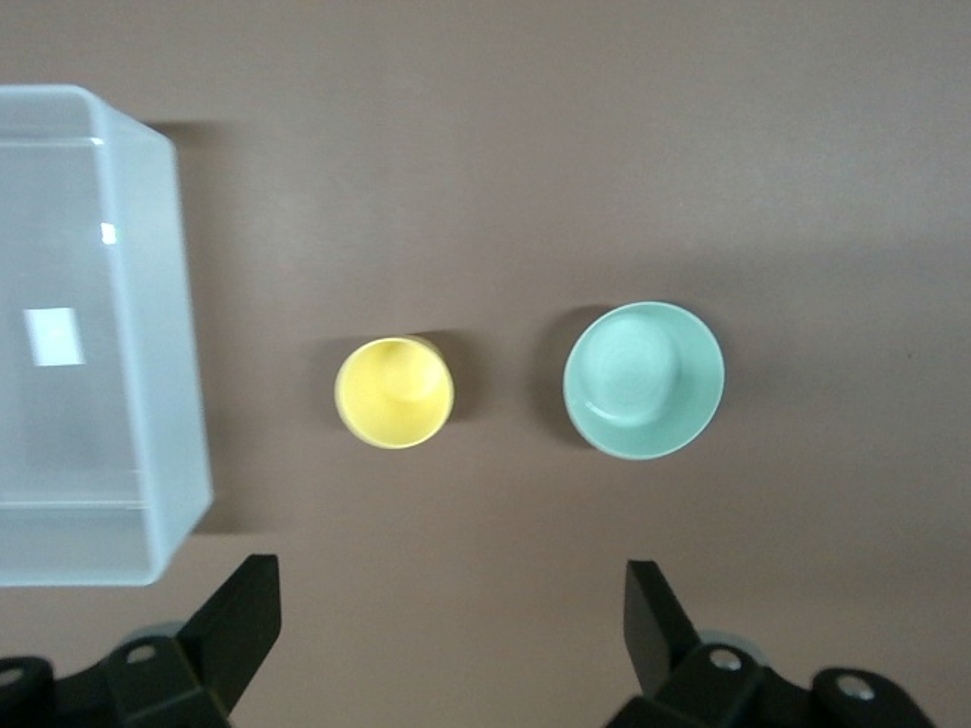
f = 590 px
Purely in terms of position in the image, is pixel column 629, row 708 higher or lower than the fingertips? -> Lower.
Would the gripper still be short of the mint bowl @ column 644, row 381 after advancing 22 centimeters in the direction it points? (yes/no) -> Yes.
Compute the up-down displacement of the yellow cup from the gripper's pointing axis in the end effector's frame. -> 1.5 centimeters up.
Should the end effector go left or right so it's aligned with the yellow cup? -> Left.
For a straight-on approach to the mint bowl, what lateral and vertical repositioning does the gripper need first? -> 13.6 centimeters to the right, 2.5 centimeters up.
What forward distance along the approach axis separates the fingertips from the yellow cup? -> 31.2 centimeters.
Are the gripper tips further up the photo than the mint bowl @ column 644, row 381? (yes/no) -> No.
